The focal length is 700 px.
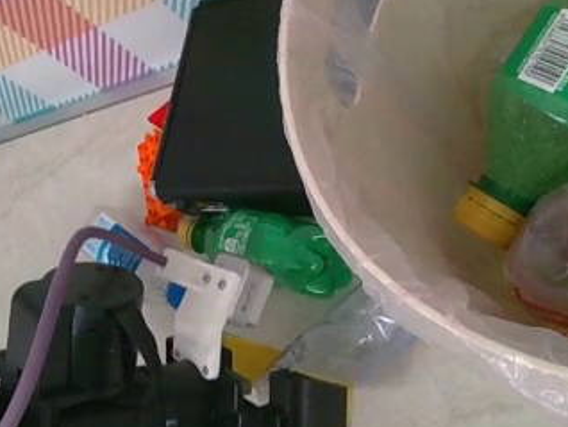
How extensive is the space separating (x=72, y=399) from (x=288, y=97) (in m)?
0.199

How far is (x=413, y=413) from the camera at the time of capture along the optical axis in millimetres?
497

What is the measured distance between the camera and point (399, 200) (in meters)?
0.296

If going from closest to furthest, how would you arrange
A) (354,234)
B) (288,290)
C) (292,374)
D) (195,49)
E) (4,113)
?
1. (354,234)
2. (292,374)
3. (288,290)
4. (195,49)
5. (4,113)

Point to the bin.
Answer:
(381, 206)

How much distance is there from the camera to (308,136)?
24.6 cm

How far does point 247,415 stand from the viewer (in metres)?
0.425

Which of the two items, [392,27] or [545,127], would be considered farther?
[392,27]

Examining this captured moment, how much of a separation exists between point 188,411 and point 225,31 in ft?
1.186

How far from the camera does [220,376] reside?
440mm

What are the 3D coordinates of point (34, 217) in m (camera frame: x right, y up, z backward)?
(-0.297, -0.004, -0.817)

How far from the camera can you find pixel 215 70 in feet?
2.062

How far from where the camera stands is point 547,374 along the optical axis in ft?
0.578

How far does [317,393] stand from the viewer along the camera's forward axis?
42.9 cm

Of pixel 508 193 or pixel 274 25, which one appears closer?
pixel 508 193

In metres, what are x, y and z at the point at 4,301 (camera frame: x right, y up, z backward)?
(-0.326, -0.102, -0.793)

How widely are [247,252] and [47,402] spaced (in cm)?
24.0

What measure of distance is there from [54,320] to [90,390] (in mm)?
48
